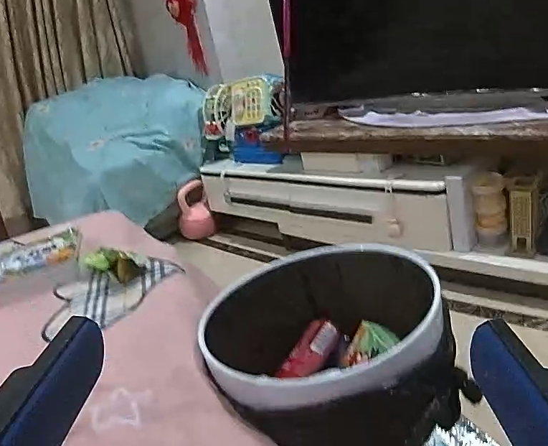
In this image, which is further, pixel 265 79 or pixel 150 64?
pixel 150 64

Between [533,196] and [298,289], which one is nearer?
[298,289]

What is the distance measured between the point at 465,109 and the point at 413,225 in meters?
0.37

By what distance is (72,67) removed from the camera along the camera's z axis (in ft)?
7.98

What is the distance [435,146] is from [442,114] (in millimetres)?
171

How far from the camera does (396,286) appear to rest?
41.0cm

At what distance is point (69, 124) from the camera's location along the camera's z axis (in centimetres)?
202.1

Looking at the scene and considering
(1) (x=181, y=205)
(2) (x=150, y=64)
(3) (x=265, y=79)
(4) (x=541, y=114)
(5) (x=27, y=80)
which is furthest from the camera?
(2) (x=150, y=64)

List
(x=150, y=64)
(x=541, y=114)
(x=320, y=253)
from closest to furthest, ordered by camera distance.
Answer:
(x=320, y=253), (x=541, y=114), (x=150, y=64)

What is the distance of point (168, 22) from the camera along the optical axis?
225.1 centimetres

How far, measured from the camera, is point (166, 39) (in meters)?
2.33

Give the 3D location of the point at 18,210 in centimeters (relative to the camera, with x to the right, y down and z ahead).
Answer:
(-152.5, -5.4, 232.4)

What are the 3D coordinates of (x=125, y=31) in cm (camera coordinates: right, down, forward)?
(-99.3, -124.8, 260.7)

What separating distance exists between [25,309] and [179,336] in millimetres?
280

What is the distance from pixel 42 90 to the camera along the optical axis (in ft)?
7.61

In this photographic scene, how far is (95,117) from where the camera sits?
79.20 inches

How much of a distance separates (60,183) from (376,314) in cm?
193.0

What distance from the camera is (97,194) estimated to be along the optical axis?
1.75 m

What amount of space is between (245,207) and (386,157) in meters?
0.66

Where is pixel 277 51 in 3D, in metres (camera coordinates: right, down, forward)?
(0.015, -0.740, 1.817)

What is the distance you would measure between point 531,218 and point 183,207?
4.677 feet

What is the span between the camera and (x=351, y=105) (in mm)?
1473
